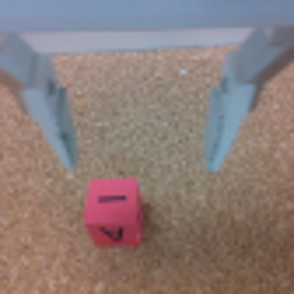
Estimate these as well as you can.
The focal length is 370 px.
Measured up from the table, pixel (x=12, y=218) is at 0 cm.
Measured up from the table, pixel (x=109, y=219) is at 3 cm.
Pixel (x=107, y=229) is 3 cm above the table.
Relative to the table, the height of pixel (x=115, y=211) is 3 cm.
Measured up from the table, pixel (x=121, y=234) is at 2 cm.
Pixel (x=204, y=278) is 0 cm above the table.
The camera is 25 cm above the table.
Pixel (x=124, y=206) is 3 cm above the table.
